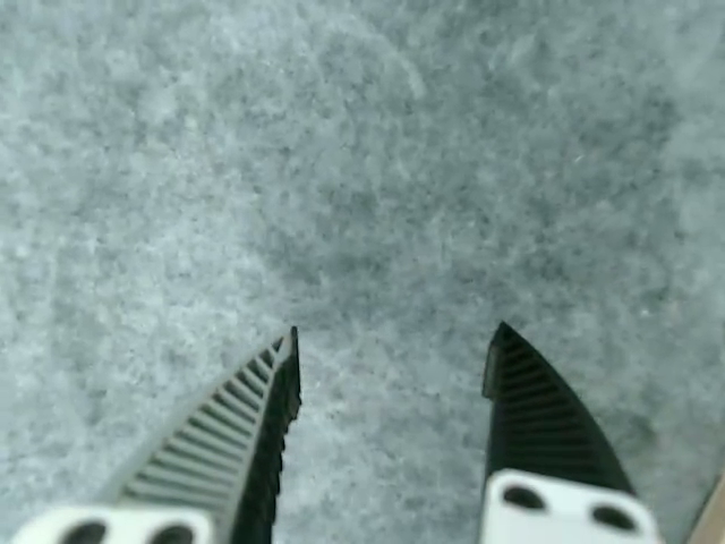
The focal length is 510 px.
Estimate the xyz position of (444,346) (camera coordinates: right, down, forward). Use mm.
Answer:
(22, 20, 132)

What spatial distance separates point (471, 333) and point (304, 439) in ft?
0.174

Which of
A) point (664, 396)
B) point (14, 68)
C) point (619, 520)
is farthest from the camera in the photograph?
point (664, 396)

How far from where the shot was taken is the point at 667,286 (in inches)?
5.15

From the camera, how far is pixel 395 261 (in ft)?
0.411

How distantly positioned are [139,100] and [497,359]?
9.7 centimetres

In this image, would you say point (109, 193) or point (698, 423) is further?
point (698, 423)

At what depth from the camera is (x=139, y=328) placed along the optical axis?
5.00 inches

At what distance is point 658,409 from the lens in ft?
0.462

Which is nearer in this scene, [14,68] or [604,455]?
[604,455]

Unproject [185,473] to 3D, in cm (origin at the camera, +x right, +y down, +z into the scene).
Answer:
(-2.8, 3.2, 8.1)

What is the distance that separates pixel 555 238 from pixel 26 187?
124 millimetres

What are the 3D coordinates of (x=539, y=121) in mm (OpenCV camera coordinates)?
(41, -34, 119)

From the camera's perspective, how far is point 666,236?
12.7 centimetres

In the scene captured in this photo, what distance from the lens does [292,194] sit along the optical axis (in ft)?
0.393

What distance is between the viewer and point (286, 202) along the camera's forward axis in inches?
4.73

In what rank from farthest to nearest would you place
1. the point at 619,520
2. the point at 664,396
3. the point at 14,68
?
1. the point at 664,396
2. the point at 14,68
3. the point at 619,520

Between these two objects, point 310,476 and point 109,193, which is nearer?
point 109,193

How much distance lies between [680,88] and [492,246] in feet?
0.182

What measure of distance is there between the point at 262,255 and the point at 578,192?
7.8 cm

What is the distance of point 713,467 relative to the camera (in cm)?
14.7

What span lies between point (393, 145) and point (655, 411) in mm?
102

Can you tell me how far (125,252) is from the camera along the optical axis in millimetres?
121
